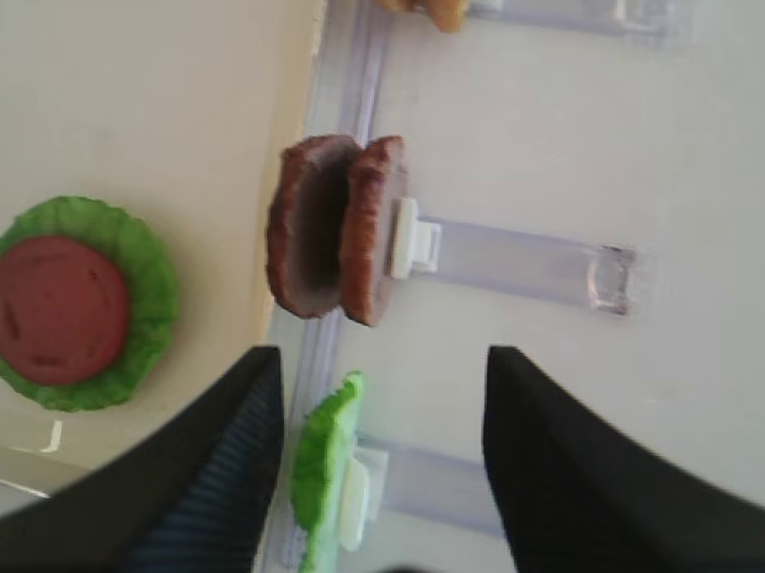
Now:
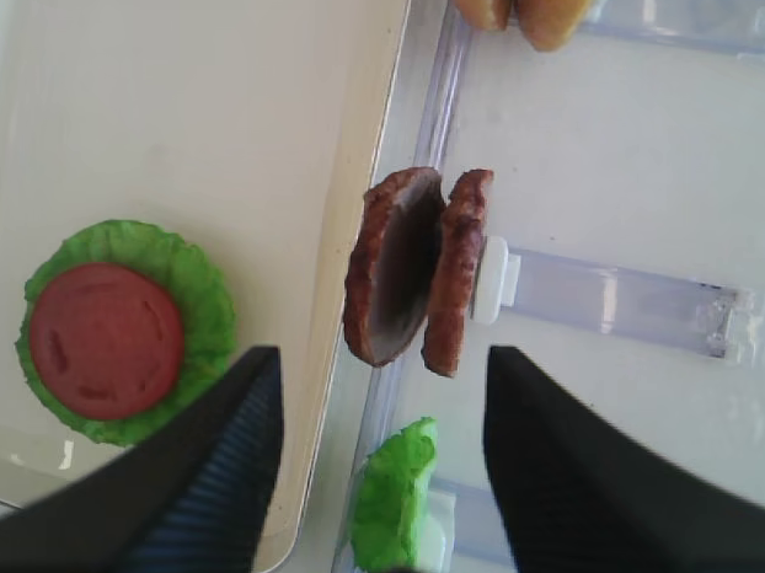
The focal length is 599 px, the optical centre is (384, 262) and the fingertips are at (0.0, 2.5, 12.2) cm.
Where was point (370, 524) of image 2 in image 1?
[308, 480]
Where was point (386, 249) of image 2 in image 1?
[303, 203]
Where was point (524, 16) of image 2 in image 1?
out of view
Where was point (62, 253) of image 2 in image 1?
[14, 229]
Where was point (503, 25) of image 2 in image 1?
[409, 7]
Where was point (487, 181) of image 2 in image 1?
[395, 144]
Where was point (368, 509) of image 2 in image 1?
[306, 467]
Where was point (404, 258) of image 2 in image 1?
[323, 217]
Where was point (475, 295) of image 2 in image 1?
[392, 254]
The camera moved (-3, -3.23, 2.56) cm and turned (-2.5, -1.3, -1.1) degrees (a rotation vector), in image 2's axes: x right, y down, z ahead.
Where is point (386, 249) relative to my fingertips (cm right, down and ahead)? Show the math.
In image 1: (303, 203)
Lens distortion: small
Without the rotation = (303, 203) rotated by (2.5, 1.3, 1.1) degrees = (318, 175)
Parallax in y = 175 - 249 = -74 px
Pixels from centre = 175 - 262 = -87 px
Depth = (focal length × move down - pixels from centre × move ahead) / parallax = (599 × (-3.23) - (-87) × 2.56) / (-74) = (-1934.77 - (-222.72)) / (-74) = -1712.05 / (-74) = 23.1 cm
Right of the camera = (x - centre x) × depth / focal length = (386 - 384) × 23.1 / 599 = 0.1 cm
Down from the camera = (y - centre y) × depth / focal length = (249 - 262) × 23.1 / 599 = -0.5 cm
Offset = (right, down, depth) - fingertips = (0.1, -0.5, 23.1) - (0.0, 2.5, 12.2) = (0.1, -3.0, 10.9) cm
Between the fingers? no
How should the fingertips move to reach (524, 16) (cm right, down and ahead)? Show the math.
In image 1: out of view, so can't triangulate
Estimated depth ≈ 26.2 cm
Right of the camera = (x - centre x) × depth / focal length = (524 - 384) × 26.2 / 599 = 6.1 cm
Down from the camera = (y - centre y) × depth / focal length = (16 - 262) × 26.2 / 599 = -10.8 cm
Offset = (right, down, depth) - fingertips = (6.1, -10.8, 26.2) - (0.0, 2.5, 12.2) = (6.1, -13.3, 14.0) cm
Between the fingers? no
